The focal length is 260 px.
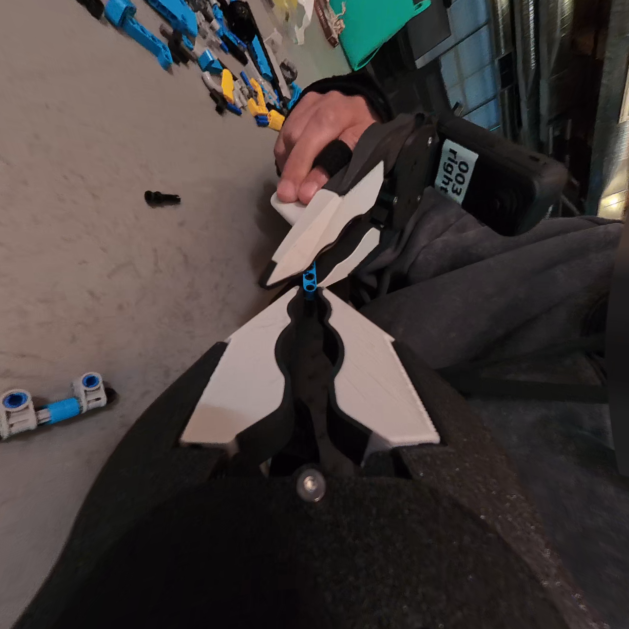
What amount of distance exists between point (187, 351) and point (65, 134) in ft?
0.434

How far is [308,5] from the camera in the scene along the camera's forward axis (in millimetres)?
515

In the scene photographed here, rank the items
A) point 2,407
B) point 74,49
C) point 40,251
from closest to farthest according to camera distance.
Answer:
point 2,407, point 40,251, point 74,49

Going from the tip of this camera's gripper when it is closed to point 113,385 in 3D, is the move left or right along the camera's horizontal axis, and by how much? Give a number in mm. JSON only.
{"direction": "left", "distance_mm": 98}

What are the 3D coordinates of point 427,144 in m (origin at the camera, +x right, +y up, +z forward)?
(0.077, 0.116, 0.180)

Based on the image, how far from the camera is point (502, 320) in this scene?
29.4cm

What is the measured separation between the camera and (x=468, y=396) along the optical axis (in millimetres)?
265

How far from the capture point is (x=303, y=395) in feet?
0.719

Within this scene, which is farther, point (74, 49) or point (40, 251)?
point (74, 49)

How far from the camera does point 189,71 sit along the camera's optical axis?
23.6cm

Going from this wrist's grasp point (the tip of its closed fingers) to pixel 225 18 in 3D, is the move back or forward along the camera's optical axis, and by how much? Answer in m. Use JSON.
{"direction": "forward", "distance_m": 0.159}

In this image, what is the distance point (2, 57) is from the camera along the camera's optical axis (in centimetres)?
12.6

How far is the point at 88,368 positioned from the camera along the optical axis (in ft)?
0.402

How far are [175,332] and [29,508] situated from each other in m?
0.091

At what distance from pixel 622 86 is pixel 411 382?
4415 millimetres

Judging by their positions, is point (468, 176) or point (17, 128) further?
point (468, 176)

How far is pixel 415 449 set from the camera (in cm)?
6.2

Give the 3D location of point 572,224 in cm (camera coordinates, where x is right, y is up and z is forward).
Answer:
(31.4, 10.9, 32.1)

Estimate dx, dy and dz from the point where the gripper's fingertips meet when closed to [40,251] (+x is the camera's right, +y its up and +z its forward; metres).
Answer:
(-0.124, 0.014, -0.033)

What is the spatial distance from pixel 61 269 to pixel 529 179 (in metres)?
0.245

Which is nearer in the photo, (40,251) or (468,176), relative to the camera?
(40,251)

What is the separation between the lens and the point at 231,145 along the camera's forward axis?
261mm

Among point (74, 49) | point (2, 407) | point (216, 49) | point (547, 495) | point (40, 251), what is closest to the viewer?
point (2, 407)

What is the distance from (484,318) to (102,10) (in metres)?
0.409

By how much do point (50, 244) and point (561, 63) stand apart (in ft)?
20.307

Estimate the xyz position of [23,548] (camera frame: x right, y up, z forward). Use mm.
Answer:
(-103, -83, 94)

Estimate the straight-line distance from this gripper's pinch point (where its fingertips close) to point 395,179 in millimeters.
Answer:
94
